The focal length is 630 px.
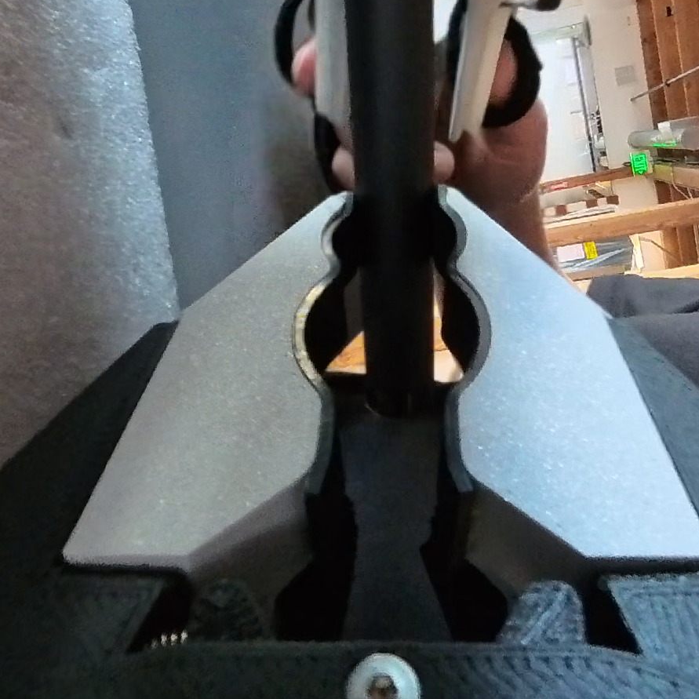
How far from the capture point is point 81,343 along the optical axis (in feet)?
0.387

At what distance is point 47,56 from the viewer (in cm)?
11.4

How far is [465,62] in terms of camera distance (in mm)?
163

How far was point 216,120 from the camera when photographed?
17.9cm

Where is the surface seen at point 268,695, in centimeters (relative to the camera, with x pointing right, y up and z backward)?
(-0.6, -2.7, -5.6)

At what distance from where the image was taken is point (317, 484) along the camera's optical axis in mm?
75

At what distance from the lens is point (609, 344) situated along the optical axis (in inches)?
3.47

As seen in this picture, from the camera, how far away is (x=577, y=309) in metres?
0.094

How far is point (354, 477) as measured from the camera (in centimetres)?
21.8

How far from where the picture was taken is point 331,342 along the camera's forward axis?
0.358ft

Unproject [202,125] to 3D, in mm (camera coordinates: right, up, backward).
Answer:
(-40, 63, -171)

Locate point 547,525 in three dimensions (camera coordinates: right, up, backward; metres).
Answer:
(0.021, -0.018, -0.068)
